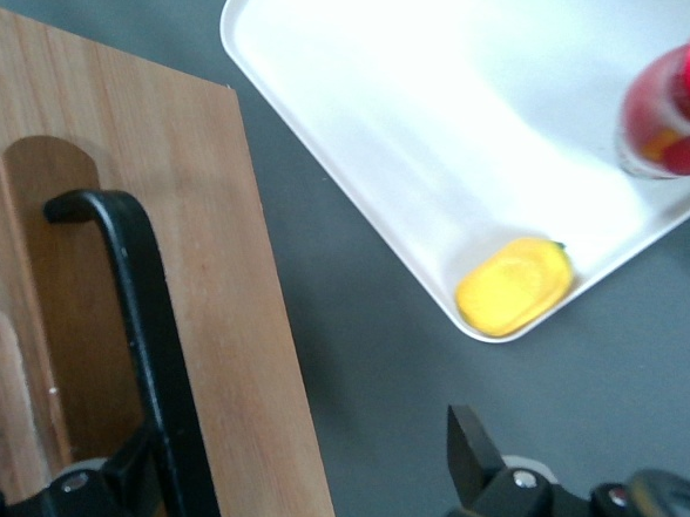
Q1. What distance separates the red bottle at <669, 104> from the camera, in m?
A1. Looks like 0.182 m.

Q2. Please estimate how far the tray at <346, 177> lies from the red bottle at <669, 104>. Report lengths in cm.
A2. The distance is about 24.2 cm.

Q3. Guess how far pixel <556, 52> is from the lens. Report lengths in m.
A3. Around 0.301 m.

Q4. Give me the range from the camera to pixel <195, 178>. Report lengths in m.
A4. That's 0.189 m.

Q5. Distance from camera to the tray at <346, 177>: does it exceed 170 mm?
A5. yes

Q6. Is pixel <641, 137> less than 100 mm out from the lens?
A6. no

